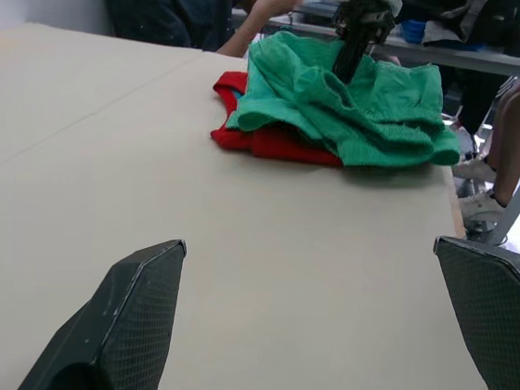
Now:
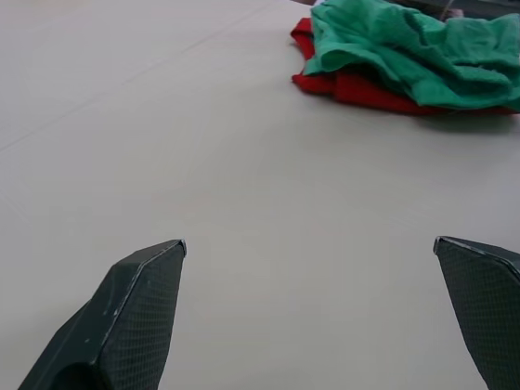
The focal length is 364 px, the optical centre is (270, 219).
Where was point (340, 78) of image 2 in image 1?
[261, 138]
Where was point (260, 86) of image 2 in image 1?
[178, 146]
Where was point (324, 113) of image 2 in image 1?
[245, 177]
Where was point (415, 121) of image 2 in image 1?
[342, 181]
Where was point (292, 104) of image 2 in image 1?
[211, 167]
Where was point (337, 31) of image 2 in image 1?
[260, 86]
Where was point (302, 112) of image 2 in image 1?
[221, 177]
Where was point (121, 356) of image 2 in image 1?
on the gripper
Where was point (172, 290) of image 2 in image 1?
on the gripper
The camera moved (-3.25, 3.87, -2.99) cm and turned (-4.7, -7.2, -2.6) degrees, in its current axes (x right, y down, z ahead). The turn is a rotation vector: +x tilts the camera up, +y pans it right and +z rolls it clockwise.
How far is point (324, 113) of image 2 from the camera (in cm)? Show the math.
In image 1: (245, 177)
Lens distortion: small
With the camera's turn undone = (245, 177) rotated by (4.7, 7.2, 2.6) degrees = (293, 146)
Parallax in y = 146 - 113 = 33 px
Pixels from centre = 146 - 219 = -73 px
Depth = (focal length * move down - pixels from centre * move ahead) / parallax = (364 * 3.87 - (-73) * (-2.99)) / 33 = (1408.68 - 218.27) / 33 = 1190.41 / 33 = 36.1 cm
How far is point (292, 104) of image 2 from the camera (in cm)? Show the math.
In image 1: (211, 167)
Lens distortion: small
With the camera's turn undone = (211, 167) rotated by (4.7, 7.2, 2.6) degrees = (260, 135)
Parallax in x = 260 - 292 = -32 px
Pixels from centre = 260 - 270 = -10 px
Depth = (focal length * move right - pixels from centre * move ahead) / parallax = (364 * (-3.25) - (-10) * (-2.99)) / (-32) = (-1183 - 29.9) / (-32) = -1212.9 / (-32) = 37.9 cm
